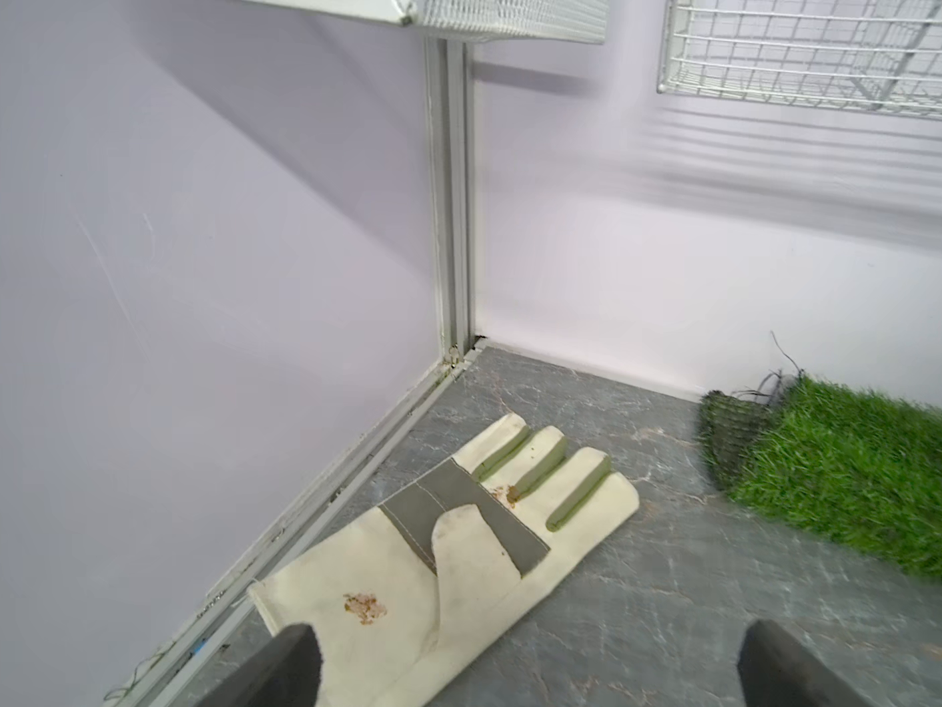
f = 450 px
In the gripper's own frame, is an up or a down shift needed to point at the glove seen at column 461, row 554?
down

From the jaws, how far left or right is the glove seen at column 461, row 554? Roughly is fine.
4 cm left

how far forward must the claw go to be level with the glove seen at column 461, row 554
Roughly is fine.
17 cm

